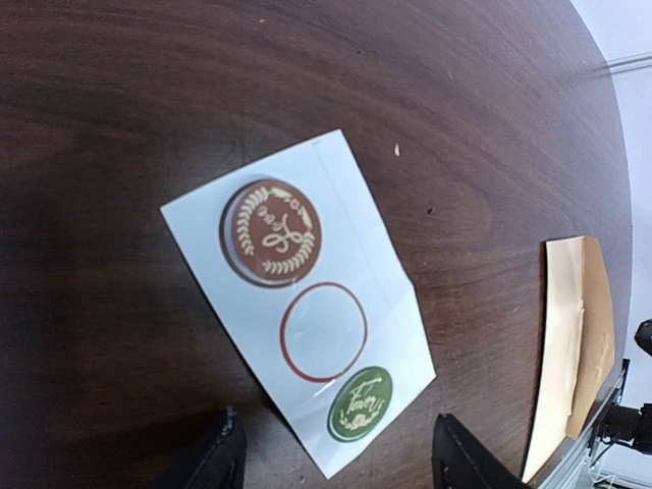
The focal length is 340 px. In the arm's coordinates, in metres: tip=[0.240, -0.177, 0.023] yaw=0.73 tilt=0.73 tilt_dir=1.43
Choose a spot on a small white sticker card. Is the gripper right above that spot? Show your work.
Small white sticker card: pixel (306, 307)
Going straight down, the gripper lands at: (308, 412)
Offset right in the picture ~ -0.001 m
Offset up in the picture ~ 0.037 m
Picture right, in the arm's axes = (cos(yaw), sin(yaw)) = (cos(0.73), sin(0.73)) = (0.745, 0.667)
Picture up, in the arm's axes = (-sin(yaw), cos(yaw)) = (-0.667, 0.745)
Move = offset right * picture right + offset up * picture up = -0.001 * (0.745, 0.667) + 0.037 * (-0.667, 0.745) = (-0.025, 0.027) m
New position = tip + move = (0.240, -0.177) + (-0.025, 0.027) = (0.215, -0.150) m
Distance to move = sqrt((-0.025)**2 + 0.027**2) = 0.037 m
Lined up (within 0.02 m)? 0.037 >= 0.02, so no
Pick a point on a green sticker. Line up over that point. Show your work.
Green sticker: pixel (360, 404)
Going straight down, the gripper lands at: (308, 412)
Offset right in the picture ~ 0.023 m
Offset up in the picture ~ -0.003 m
Picture right, in the arm's axes = (cos(yaw), sin(yaw)) = (cos(0.73), sin(0.73)) = (0.745, 0.667)
Picture up, in the arm's axes = (-sin(yaw), cos(yaw)) = (-0.667, 0.745)
Move = offset right * picture right + offset up * picture up = 0.023 * (0.745, 0.667) + (-0.003) * (-0.667, 0.745) = (0.019, 0.013) m
New position = tip + move = (0.240, -0.177) + (0.019, 0.013) = (0.259, -0.164) m
Distance to move = sqrt(0.019**2 + 0.013**2) = 0.023 m
Already lined up (within 0.02 m)? 0.023 >= 0.02, so no
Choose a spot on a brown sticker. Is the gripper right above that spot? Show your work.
Brown sticker: pixel (270, 231)
Going straight down, the gripper lands at: (308, 412)
Offset right in the picture ~ -0.013 m
Offset up in the picture ~ 0.060 m
Picture right, in the arm's axes = (cos(yaw), sin(yaw)) = (cos(0.73), sin(0.73)) = (0.745, 0.667)
Picture up, in the arm's axes = (-sin(yaw), cos(yaw)) = (-0.667, 0.745)
Move = offset right * picture right + offset up * picture up = -0.013 * (0.745, 0.667) + 0.060 * (-0.667, 0.745) = (-0.050, 0.036) m
New position = tip + move = (0.240, -0.177) + (-0.050, 0.036) = (0.190, -0.141) m
Distance to move = sqrt((-0.050)**2 + 0.036**2) = 0.062 m
Lined up (within 0.02 m)? 0.062 >= 0.02, so no
